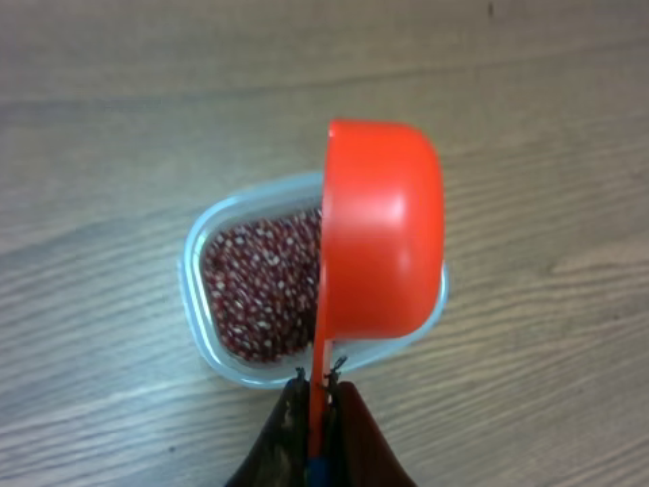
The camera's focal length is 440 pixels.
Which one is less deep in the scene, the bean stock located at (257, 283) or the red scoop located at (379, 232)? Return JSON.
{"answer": "red scoop"}
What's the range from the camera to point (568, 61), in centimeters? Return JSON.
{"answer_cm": 44.1}
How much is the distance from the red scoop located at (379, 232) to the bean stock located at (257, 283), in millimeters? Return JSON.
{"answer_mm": 199}
